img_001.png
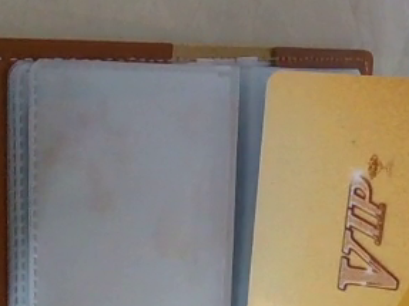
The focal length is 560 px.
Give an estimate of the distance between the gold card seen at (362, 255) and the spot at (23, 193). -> About 8.1 centimeters.
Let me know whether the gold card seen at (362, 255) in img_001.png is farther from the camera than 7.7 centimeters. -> Yes.
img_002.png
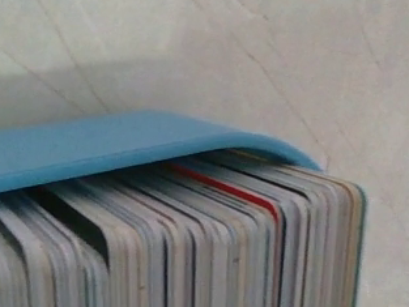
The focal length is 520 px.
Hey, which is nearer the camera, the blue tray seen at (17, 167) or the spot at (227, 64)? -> The blue tray seen at (17, 167).
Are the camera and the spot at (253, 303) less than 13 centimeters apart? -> Yes.
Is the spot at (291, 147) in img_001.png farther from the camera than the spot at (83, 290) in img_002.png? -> Yes.
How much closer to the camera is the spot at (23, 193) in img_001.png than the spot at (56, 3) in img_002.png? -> 2.3 centimeters.
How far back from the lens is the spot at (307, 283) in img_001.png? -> About 13.3 centimeters.
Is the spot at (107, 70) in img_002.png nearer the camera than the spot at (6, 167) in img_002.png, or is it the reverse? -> The spot at (6, 167) in img_002.png.
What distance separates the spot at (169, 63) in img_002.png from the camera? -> About 13.4 centimeters.
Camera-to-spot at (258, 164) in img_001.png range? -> About 13.7 centimeters.
